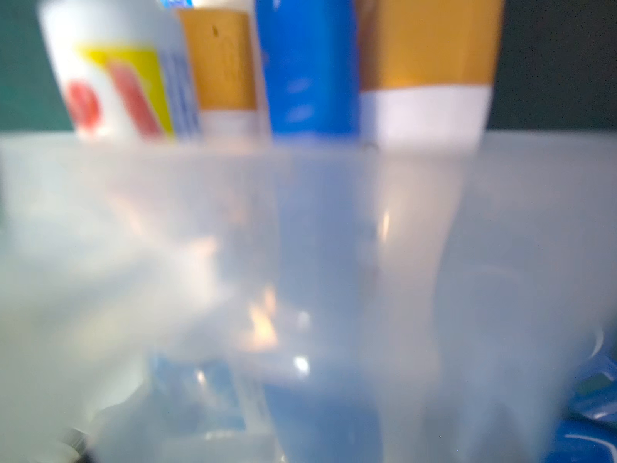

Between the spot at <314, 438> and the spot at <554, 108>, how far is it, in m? About 0.134 metres
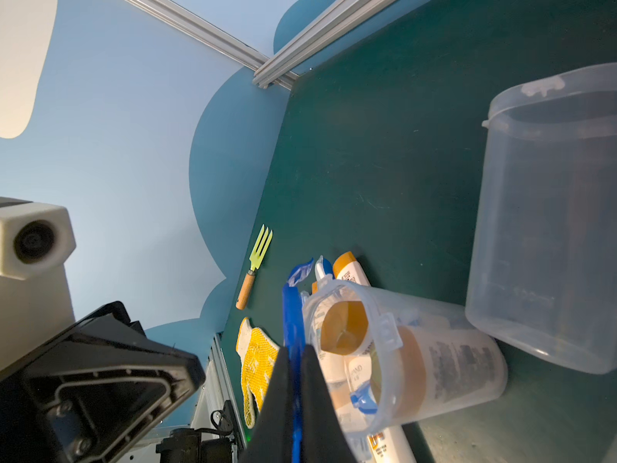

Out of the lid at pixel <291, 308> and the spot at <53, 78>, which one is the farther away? The spot at <53, 78>
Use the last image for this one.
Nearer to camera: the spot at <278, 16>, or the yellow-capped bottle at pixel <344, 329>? The yellow-capped bottle at pixel <344, 329>
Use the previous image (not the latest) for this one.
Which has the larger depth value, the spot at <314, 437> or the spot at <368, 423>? The spot at <314, 437>
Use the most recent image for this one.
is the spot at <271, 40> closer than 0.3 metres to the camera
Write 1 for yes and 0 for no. 0
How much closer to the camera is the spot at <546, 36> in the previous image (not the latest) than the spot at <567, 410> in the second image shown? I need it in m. 0.107 metres
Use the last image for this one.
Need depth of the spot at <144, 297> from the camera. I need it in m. About 0.657 metres
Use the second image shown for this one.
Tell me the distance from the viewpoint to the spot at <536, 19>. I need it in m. About 0.229 metres
